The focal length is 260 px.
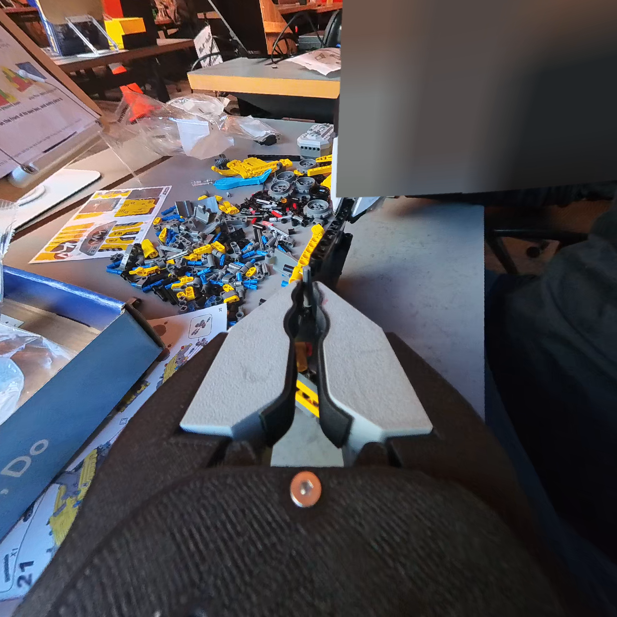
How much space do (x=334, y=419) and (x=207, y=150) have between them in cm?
57.0

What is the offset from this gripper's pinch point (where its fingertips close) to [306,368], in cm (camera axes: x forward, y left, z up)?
(-1.1, 0.1, -4.7)

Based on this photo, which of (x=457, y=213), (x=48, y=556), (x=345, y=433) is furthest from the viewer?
(x=457, y=213)

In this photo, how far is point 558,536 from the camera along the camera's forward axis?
20.0cm

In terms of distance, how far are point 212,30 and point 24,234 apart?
3609mm

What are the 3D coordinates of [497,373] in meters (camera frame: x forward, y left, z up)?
(0.275, -0.201, -0.069)

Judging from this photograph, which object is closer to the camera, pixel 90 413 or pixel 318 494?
pixel 318 494

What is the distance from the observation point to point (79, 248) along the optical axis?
338mm

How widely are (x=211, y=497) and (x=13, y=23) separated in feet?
2.367

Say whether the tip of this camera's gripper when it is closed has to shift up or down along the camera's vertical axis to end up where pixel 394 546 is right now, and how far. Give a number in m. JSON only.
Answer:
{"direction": "down", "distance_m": 0.054}

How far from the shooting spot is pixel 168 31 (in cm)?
394.4

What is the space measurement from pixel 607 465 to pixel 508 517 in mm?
237

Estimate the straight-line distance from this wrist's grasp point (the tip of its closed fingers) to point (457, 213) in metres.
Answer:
0.316

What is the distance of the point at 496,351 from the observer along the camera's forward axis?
28.1 cm

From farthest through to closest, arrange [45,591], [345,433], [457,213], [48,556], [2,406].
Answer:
[457,213]
[2,406]
[48,556]
[345,433]
[45,591]

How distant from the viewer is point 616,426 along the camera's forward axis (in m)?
0.181

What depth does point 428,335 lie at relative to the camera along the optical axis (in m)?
0.234

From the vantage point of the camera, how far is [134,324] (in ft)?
0.620

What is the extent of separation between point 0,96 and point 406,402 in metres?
0.587

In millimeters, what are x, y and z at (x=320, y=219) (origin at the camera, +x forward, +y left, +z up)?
(350, -16, 120)

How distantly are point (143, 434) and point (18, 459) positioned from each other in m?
0.150

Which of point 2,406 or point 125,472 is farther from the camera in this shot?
point 2,406

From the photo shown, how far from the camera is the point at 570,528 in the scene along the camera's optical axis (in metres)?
0.212

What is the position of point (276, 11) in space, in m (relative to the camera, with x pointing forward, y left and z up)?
(0.914, 0.114, 1.051)

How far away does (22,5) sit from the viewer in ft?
11.926

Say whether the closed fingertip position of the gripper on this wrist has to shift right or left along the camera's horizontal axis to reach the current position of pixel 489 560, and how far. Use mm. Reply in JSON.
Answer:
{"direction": "right", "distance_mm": 29}

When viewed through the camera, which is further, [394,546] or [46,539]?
[46,539]
